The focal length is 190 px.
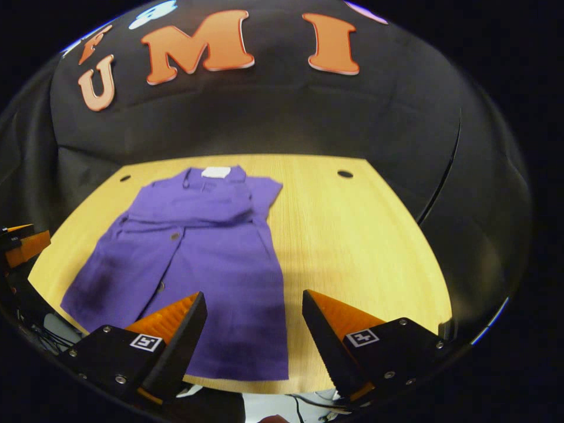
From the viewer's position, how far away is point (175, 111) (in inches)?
18.94

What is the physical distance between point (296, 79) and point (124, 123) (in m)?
0.653

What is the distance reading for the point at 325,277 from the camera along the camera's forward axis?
0.286 metres

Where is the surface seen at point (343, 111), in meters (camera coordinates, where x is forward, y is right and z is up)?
(0.523, 0.221, 0.372)

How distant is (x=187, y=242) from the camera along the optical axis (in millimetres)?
310

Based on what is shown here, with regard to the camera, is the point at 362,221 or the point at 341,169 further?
the point at 341,169

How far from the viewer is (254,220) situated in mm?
377

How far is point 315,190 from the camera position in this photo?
1.666 ft

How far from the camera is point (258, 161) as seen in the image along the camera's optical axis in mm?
644

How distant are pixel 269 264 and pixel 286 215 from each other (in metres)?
0.147

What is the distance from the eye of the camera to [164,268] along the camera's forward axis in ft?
0.832

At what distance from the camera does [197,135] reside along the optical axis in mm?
584

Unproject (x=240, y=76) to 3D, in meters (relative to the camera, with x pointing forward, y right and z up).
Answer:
(0.408, -0.094, 0.454)

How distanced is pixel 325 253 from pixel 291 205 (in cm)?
16.5

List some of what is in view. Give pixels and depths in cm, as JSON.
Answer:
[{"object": "table", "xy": [358, 235], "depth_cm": 37.0}]

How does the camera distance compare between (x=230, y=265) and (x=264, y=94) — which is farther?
(x=264, y=94)

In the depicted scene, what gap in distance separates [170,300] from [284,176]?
1.556 feet

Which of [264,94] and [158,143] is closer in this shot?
[264,94]
